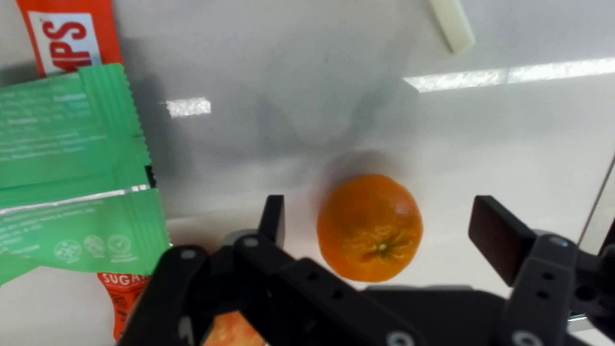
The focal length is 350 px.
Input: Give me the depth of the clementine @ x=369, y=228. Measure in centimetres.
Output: Maybe 15.9 cm.
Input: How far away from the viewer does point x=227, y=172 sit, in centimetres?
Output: 17.6 cm, roughly.
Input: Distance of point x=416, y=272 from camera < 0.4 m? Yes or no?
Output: yes
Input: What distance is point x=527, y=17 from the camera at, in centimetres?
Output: Somewhere near 16.0 cm.
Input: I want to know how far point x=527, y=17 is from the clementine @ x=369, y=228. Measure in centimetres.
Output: 11.9 cm or so.
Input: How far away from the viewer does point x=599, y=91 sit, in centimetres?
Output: It's about 18.4 cm away.
